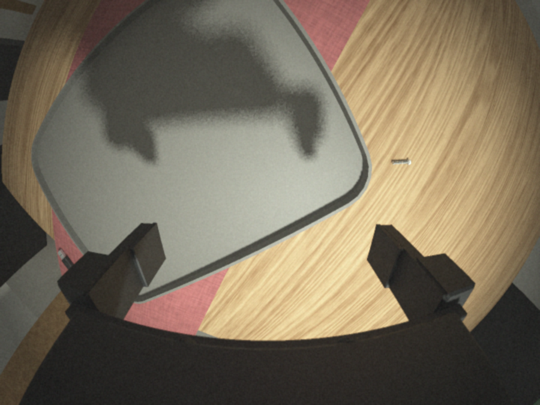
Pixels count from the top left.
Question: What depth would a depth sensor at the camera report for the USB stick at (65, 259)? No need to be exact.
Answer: Approximately 7 inches

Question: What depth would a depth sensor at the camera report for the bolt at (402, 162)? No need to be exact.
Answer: Approximately 6 inches

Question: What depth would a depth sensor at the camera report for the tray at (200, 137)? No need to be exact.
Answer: Approximately 6 inches

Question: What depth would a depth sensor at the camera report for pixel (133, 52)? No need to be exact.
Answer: Approximately 4 inches

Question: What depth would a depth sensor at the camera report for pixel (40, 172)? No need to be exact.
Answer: Approximately 5 inches

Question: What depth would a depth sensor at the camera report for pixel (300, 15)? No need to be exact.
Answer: Approximately 4 inches

